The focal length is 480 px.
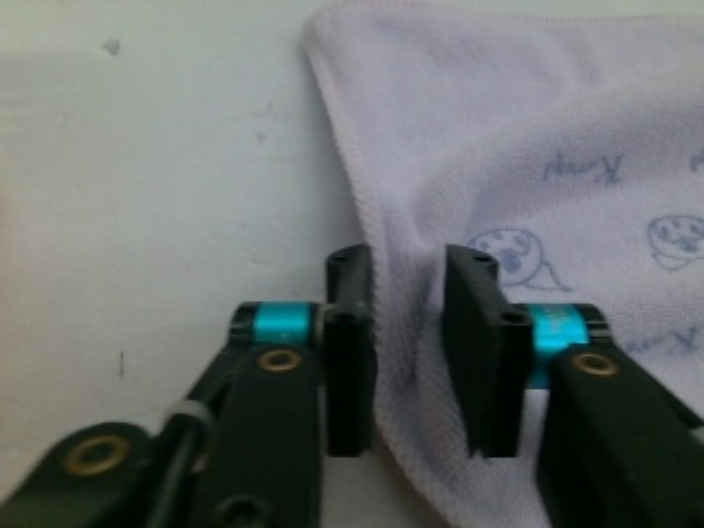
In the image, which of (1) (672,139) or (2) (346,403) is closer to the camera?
(2) (346,403)

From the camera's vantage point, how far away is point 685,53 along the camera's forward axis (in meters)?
0.152

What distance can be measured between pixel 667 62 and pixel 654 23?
0.075 feet

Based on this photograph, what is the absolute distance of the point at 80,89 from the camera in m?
0.141

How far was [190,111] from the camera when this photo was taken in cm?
14.1

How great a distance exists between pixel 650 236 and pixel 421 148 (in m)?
0.059

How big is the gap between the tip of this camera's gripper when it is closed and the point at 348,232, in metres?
0.021

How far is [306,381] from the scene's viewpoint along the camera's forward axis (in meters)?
0.064

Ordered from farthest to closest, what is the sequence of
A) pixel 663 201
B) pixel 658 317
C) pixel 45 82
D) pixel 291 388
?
pixel 45 82
pixel 663 201
pixel 658 317
pixel 291 388

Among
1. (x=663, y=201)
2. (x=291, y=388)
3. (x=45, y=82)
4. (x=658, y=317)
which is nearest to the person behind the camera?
(x=291, y=388)

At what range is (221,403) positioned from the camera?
6.7 cm

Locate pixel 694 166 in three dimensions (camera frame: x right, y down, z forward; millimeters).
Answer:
(92, -26, 126)

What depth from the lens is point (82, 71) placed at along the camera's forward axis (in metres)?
0.144

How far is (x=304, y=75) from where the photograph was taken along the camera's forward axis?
14.9cm

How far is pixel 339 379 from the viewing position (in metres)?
0.074

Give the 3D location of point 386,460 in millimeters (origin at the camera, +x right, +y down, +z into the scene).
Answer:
(6, 37, 88)

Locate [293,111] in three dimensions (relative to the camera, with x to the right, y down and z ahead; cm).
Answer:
(-1.7, -4.6, 14.4)

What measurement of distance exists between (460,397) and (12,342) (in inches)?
3.83

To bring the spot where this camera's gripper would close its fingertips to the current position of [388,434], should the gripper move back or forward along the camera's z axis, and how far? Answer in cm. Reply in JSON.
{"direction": "back", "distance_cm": 2.7}

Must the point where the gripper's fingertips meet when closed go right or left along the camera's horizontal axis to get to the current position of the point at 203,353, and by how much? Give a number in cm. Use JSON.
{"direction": "left", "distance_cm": 4.5}

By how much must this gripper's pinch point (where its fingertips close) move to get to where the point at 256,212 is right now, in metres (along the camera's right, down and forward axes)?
(-0.037, -0.021, 0.014)

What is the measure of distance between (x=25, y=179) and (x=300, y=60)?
8.6 cm

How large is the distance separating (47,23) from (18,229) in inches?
3.02

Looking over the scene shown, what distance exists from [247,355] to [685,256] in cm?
10.0

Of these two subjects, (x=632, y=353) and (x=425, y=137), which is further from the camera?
(x=425, y=137)

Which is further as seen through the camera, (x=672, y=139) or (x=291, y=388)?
(x=672, y=139)

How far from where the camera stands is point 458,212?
4.25 inches
